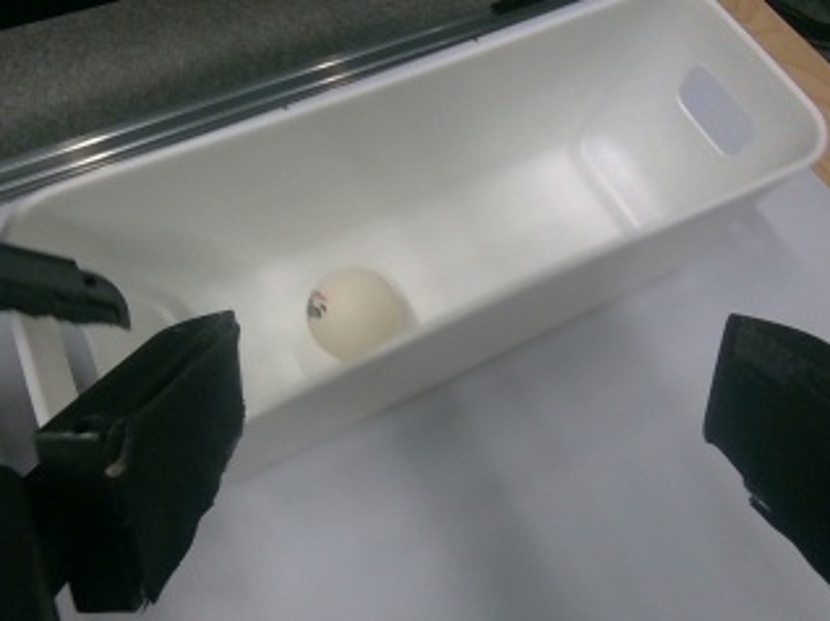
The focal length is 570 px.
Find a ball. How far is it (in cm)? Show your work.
Pixel: (353, 314)
Edges: (312, 338), (396, 286)
Apparent size = √((396 − 312)² + (338 − 286)²) = 99 px
Physical size ≈ 4.7 cm
Distance from the camera = focal length × physical size / apparent size = 570 × 4.7 / 99 = 27.1 cm
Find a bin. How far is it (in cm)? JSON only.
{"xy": [698, 183], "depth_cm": 26.8}
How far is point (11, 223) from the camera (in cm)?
17.7
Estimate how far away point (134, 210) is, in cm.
20.5
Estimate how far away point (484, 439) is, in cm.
25.3
